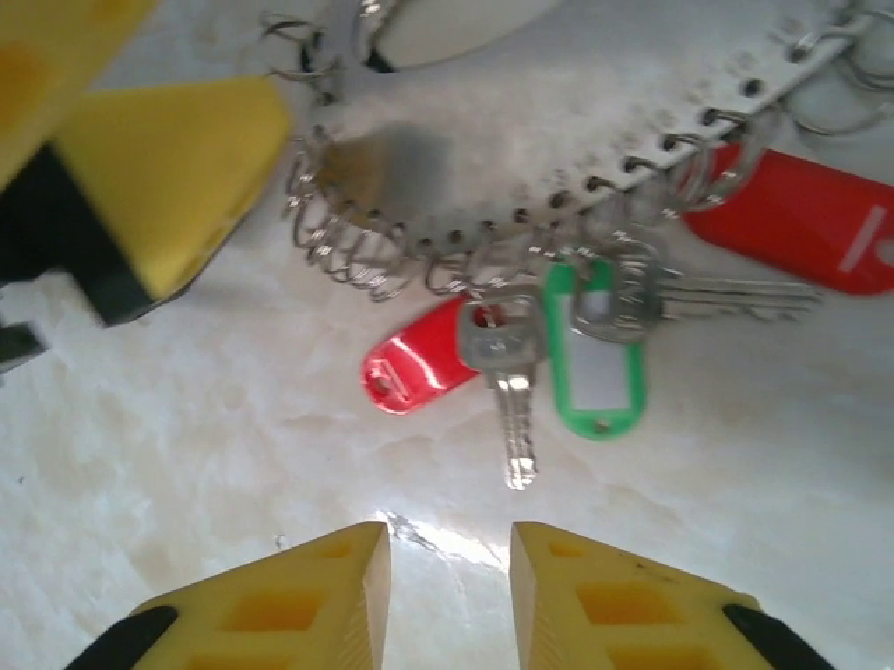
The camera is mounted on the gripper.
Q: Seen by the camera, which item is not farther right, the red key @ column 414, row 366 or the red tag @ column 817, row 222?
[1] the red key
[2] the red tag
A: 1
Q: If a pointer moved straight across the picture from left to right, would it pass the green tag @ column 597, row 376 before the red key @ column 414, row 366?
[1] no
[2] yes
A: 1
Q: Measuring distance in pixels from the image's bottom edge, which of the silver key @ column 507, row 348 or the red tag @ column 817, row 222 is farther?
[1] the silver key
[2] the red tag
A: 2
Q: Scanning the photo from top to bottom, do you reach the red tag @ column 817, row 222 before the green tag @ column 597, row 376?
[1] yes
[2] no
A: 1
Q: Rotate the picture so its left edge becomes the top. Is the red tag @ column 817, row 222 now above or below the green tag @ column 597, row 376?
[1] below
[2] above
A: 1
